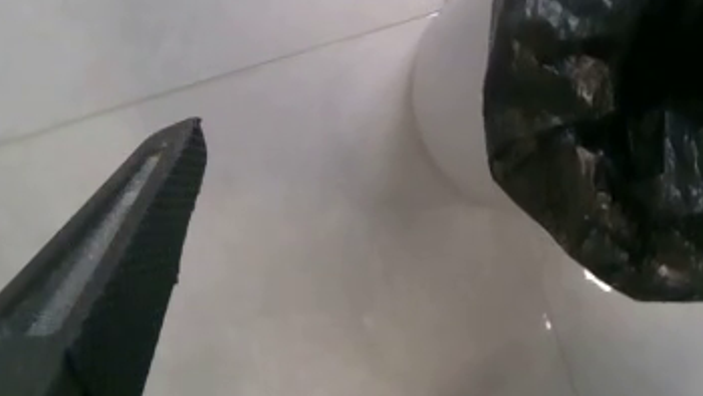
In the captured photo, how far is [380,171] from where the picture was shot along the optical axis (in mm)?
509

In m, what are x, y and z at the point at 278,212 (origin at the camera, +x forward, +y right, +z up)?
(0.491, -0.053, -0.010)

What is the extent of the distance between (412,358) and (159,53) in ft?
0.975

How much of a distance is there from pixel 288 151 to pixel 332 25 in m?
0.103

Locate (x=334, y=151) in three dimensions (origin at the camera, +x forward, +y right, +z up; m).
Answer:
(0.501, -0.012, 0.036)

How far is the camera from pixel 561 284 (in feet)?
1.809

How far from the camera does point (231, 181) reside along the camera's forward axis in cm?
48.5

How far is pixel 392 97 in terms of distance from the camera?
1.668 feet

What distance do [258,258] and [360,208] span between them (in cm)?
8.5

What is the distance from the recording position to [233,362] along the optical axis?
481 millimetres

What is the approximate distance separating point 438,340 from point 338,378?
8.5 cm

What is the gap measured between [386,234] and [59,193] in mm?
233

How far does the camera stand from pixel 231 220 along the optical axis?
0.483 metres

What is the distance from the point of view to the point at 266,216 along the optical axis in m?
0.489

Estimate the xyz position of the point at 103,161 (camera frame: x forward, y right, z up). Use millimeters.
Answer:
(468, -171, 26)

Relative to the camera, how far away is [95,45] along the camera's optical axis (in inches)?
18.30

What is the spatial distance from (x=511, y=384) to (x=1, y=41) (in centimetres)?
46.1

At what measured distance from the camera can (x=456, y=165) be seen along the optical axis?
498 millimetres
